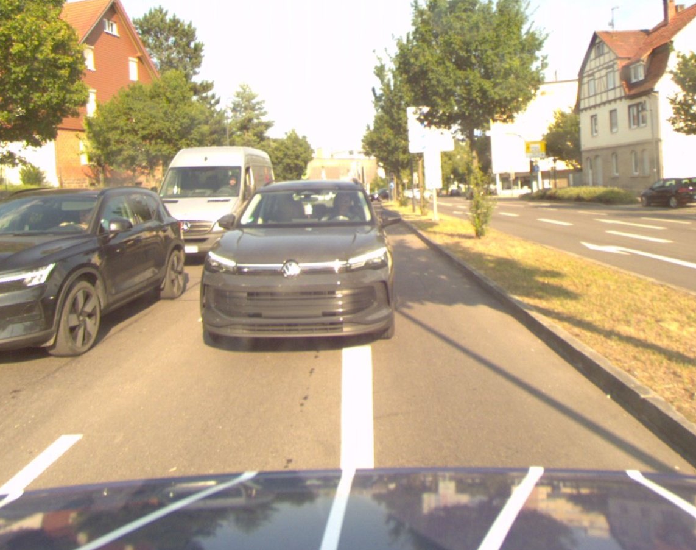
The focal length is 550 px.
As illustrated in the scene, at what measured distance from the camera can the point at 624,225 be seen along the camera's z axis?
18.9 meters

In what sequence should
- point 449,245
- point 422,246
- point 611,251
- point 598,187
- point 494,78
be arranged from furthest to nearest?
point 598,187, point 422,246, point 449,245, point 611,251, point 494,78

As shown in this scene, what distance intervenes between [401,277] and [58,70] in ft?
41.4

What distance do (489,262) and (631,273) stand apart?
2.41m

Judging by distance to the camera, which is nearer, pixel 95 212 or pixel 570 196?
pixel 95 212

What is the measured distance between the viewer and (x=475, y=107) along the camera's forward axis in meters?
11.4

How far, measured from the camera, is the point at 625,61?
34525mm

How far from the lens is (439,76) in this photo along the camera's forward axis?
1128 cm

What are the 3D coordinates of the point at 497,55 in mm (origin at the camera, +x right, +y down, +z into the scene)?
(3104, -4528, 10899)

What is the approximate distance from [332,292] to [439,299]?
362 centimetres

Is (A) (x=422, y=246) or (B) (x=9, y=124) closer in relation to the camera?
(A) (x=422, y=246)

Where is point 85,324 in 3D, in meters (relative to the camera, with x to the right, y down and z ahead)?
(-2.56, 0.45, 5.58)

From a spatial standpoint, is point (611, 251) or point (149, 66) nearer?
point (611, 251)

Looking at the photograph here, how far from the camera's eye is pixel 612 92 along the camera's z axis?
3656 cm

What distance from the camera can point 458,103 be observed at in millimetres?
12627

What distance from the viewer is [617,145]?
36.8 metres

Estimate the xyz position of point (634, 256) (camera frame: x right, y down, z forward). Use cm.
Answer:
(590, -43, 1144)

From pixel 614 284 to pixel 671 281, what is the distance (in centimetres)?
138

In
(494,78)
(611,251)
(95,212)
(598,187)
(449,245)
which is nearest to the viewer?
(95,212)

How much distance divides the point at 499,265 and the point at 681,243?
20.4ft

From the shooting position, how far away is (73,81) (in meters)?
16.9

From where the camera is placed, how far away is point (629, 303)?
6.79 m

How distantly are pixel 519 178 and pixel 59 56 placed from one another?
225 feet
